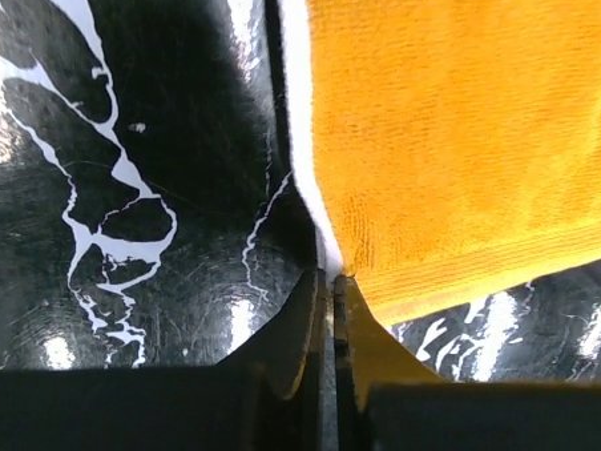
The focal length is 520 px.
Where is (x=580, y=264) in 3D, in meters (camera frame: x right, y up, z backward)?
(0.105, -0.014, -0.187)

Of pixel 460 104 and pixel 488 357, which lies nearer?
pixel 460 104

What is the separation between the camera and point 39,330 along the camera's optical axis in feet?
0.466

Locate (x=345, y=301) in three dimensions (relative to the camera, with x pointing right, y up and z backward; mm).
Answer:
(11, -19, -127)

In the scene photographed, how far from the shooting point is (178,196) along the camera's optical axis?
0.133 metres

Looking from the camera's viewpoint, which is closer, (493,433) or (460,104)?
(493,433)

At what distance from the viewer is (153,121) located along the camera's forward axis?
0.400 ft

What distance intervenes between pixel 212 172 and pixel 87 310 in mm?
51

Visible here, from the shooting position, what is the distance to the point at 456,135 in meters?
0.141

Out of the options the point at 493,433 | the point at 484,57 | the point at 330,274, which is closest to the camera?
the point at 493,433

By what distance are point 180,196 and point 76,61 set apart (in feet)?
0.127

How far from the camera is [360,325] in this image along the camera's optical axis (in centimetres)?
10.6

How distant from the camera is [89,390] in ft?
0.117

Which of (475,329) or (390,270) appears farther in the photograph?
(475,329)

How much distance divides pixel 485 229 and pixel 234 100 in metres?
0.090

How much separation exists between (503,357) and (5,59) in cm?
20.0

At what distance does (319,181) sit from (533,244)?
0.084 meters

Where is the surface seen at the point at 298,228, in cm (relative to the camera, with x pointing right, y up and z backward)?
(0.0, -0.1, -14.9)

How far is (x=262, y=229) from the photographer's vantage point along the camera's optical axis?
14.6 cm

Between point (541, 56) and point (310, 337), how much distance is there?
0.320 feet

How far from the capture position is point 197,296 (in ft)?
0.495

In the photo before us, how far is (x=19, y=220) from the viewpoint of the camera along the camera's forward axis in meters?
0.125

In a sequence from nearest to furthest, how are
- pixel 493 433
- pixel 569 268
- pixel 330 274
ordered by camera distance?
pixel 493 433 → pixel 330 274 → pixel 569 268
